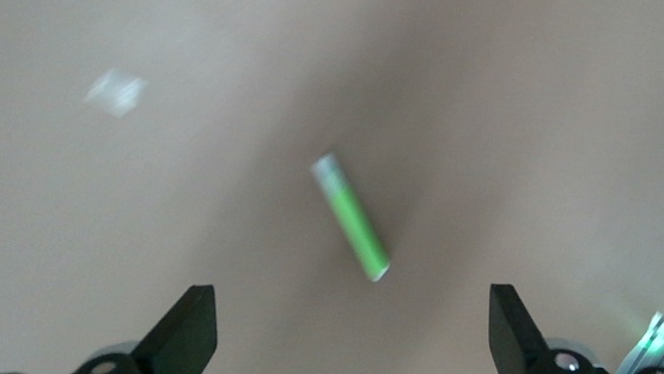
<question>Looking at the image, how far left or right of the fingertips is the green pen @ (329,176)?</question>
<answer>Left 0.039 metres</answer>
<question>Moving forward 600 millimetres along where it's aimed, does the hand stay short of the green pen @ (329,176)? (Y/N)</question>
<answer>N</answer>
